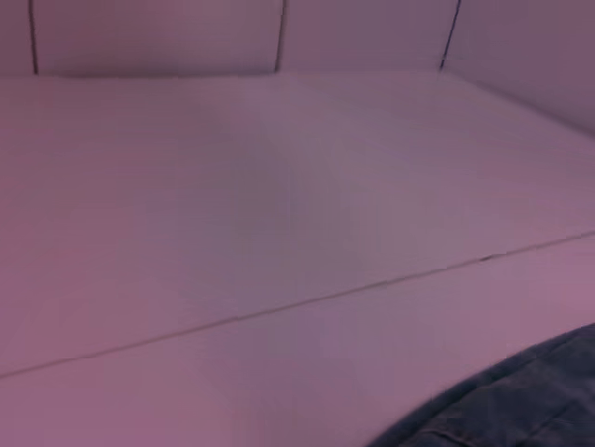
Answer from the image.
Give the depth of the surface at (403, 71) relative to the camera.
Depth: 1072 mm.
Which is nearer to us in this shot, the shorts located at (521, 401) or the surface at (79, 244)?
I'd say the shorts located at (521, 401).
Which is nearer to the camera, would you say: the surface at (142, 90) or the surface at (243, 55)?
The surface at (142, 90), it seems.
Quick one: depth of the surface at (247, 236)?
Depth: 506 mm.
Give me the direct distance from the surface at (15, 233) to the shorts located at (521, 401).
It's about 402 mm.
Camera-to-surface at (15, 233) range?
Somewhere near 470 mm.
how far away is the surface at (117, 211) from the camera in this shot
Approximately 519 mm.
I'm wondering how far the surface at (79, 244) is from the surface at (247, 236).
About 140 mm.
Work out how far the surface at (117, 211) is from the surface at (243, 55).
approx 507 mm
